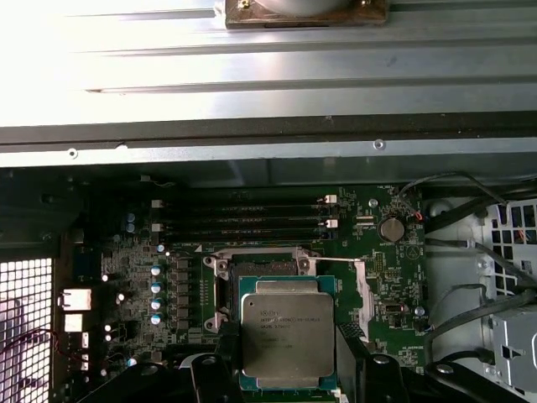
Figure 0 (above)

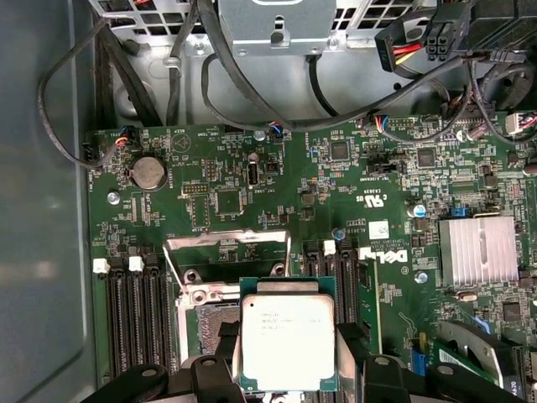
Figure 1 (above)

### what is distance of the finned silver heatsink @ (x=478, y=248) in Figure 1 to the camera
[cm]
About 20.8 centimetres from the camera.

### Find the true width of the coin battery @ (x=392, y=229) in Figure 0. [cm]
Probably around 2.2 centimetres.

